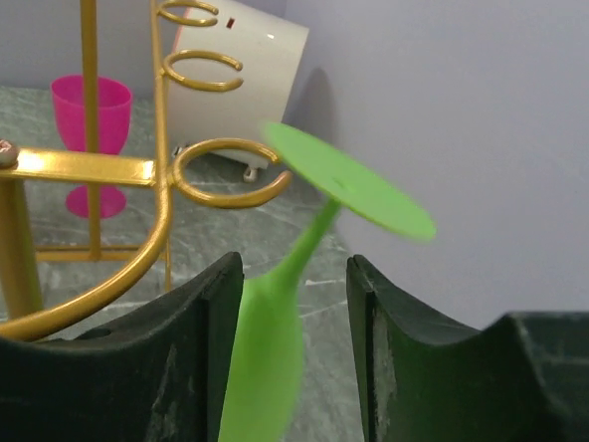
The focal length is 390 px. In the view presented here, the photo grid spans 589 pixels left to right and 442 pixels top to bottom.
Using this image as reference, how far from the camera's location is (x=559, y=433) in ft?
0.110

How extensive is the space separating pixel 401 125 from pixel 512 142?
167 millimetres

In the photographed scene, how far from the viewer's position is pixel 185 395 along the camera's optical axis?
79 millimetres

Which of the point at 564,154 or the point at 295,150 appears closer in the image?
the point at 295,150

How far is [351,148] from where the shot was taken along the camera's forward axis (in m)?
0.615

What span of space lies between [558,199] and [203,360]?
1.132ft

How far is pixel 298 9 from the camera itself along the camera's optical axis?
75.6 cm

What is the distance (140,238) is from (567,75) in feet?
1.650

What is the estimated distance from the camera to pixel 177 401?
7.4cm

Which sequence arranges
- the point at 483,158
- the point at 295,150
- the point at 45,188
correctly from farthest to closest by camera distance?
the point at 45,188, the point at 483,158, the point at 295,150

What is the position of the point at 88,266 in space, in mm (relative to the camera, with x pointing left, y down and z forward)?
(244, 53, 471)

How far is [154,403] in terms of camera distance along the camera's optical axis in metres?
0.063

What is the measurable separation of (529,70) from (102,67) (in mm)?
741

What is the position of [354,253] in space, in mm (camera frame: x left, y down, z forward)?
(-95, 51, 618)

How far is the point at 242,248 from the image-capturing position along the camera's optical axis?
0.561 metres

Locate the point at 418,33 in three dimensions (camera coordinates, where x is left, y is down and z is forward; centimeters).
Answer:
(-15.3, -23.2, 47.0)

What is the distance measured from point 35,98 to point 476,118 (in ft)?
2.386

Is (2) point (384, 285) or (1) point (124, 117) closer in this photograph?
(2) point (384, 285)

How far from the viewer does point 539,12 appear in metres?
0.332

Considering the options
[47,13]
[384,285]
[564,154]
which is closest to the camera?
[384,285]

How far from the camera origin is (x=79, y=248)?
1.601 feet

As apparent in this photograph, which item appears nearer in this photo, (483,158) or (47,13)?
(483,158)
